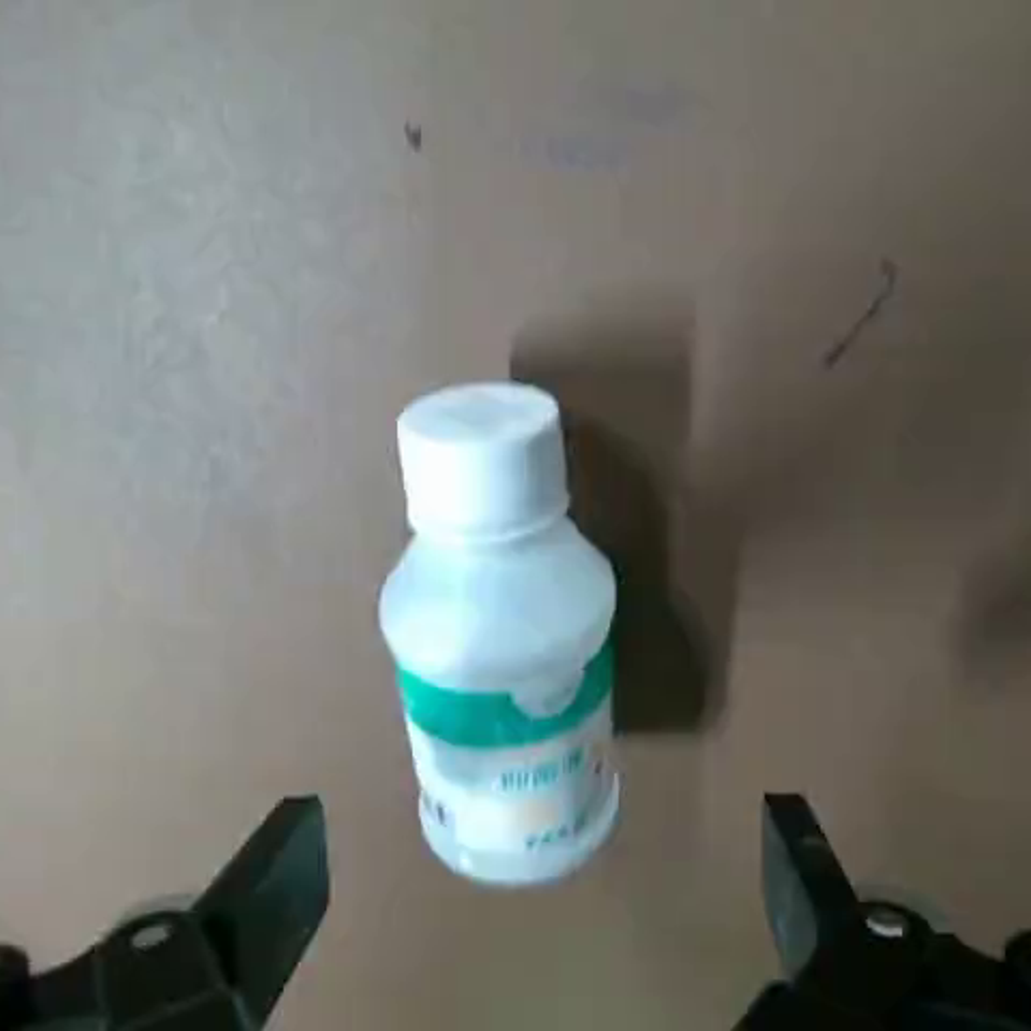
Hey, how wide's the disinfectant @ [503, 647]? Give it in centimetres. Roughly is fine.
Roughly 4 centimetres.
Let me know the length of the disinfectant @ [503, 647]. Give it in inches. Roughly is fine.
close to 4 inches
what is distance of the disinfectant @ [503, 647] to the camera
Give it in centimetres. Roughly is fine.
I'd estimate 15 centimetres.
